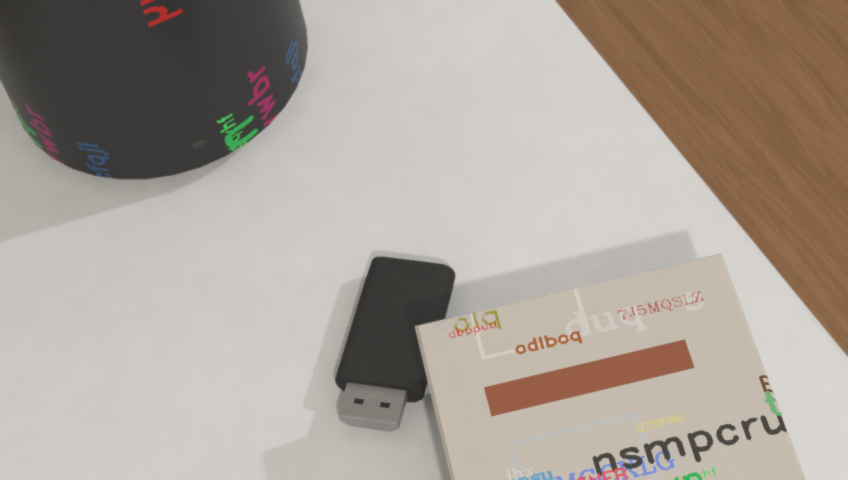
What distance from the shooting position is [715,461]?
1.212 ft

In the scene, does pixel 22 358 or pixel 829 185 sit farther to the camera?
pixel 829 185

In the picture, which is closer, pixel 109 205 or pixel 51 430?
pixel 51 430

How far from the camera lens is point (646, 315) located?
1.286 ft

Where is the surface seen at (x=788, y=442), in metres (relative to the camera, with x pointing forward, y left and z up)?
(0.370, -0.073, -0.041)

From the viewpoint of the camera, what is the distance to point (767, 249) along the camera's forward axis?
138.8cm

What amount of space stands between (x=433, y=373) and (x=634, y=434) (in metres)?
0.045

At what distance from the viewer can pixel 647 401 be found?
14.95 inches

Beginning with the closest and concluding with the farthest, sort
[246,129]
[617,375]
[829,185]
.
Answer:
[617,375] < [246,129] < [829,185]

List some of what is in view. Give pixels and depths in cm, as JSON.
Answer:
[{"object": "plug", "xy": [390, 340], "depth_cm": 42.2}]

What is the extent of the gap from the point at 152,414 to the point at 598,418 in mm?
111

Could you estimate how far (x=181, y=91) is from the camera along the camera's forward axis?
439 mm

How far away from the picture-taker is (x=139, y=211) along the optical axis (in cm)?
46.3

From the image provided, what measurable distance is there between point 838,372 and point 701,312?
4.2cm

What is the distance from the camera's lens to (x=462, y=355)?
0.392 metres

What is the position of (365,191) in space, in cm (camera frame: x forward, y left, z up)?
(45.8, 1.5, 1.2)

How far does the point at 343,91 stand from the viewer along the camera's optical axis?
18.83 inches
